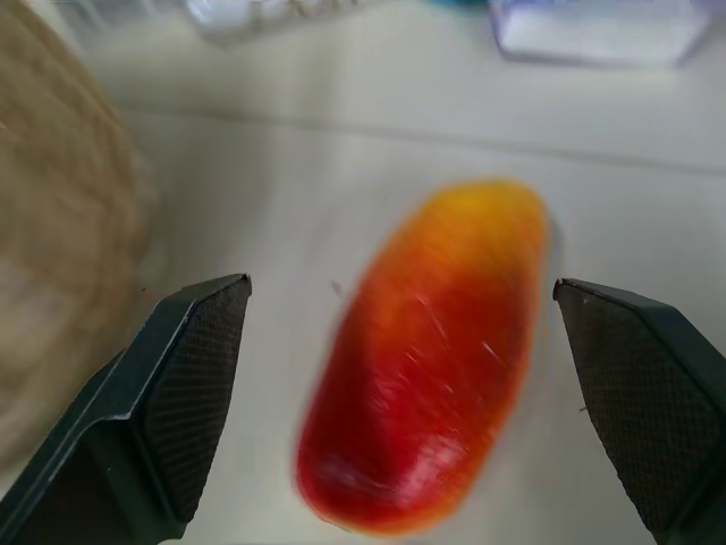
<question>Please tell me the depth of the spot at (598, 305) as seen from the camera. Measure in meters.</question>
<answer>I'd say 0.085 m.</answer>
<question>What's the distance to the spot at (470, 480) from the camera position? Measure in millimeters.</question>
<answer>Close to 118 mm.</answer>
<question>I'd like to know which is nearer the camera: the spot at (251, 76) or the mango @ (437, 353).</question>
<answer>That would be the mango @ (437, 353).</answer>
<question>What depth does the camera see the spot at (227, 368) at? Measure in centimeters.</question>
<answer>8.6 cm or so.</answer>
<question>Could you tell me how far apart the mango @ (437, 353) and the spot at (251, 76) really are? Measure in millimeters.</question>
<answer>I get 196 mm.</answer>
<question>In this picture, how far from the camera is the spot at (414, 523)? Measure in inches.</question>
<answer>I'd estimate 4.2 in.</answer>
